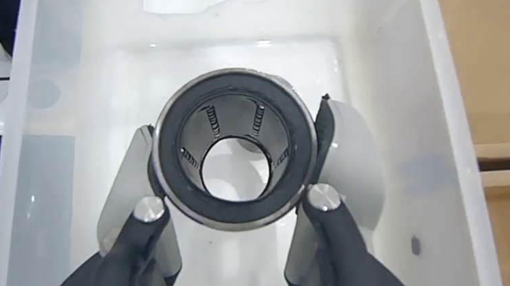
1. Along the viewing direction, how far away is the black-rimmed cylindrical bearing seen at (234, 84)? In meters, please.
0.111 m or so.
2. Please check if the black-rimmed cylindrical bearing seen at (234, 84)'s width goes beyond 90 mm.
no
